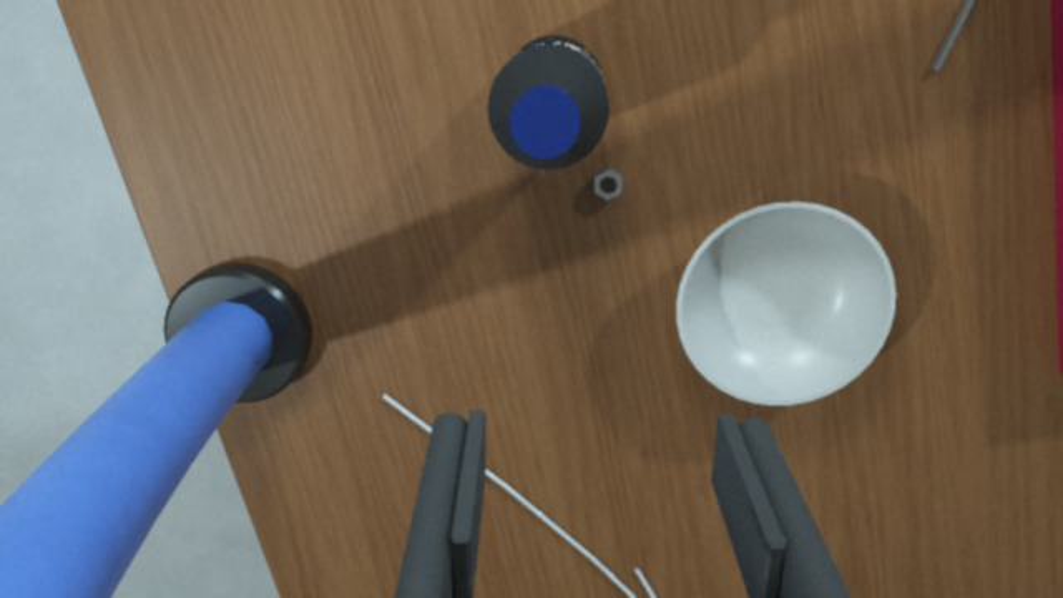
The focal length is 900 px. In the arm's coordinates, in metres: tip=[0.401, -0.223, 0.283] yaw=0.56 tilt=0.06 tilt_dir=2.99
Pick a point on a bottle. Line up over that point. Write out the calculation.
Bottle: pixel (548, 103)
Going straight down, the gripper lands at: (585, 131)
Gap right in the picture ~ -0.017 m
Gap up in the picture ~ 0.015 m
Picture right, in the arm's axes = (cos(yaw), sin(yaw)) = (cos(0.56), sin(0.56)) = (0.847, 0.531)
Picture up, in the arm's axes = (-sin(yaw), cos(yaw)) = (-0.531, 0.847)
Move = gap right * picture right + gap up * picture up = -0.017 * (0.847, 0.531) + 0.015 * (-0.531, 0.847) = (-0.022, 0.004) m
New position = tip + move = (0.401, -0.223) + (-0.022, 0.004) = (0.379, -0.219) m
Distance to move = sqrt((-0.022)**2 + 0.004**2) = 0.022 m
Lined up to begin with (within 0.02 m)? 0.022 >= 0.02, so no
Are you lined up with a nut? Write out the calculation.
Nut: pixel (608, 193)
Going straight down, the gripper lands at: (585, 131)
Gap right in the picture ~ 0.016 m
Gap up in the picture ~ -0.054 m
Picture right, in the arm's axes = (cos(yaw), sin(yaw)) = (cos(0.56), sin(0.56)) = (0.847, 0.531)
Picture up, in the arm's axes = (-sin(yaw), cos(yaw)) = (-0.531, 0.847)
Move = gap right * picture right + gap up * picture up = 0.016 * (0.847, 0.531) + (-0.054) * (-0.531, 0.847) = (0.042, -0.037) m
New position = tip + move = (0.401, -0.223) + (0.042, -0.037) = (0.443, -0.260) m
Distance to move = sqrt(0.042**2 + (-0.037)**2) = 0.056 m
Lined up (within 0.02 m)? 0.056 >= 0.02, so no
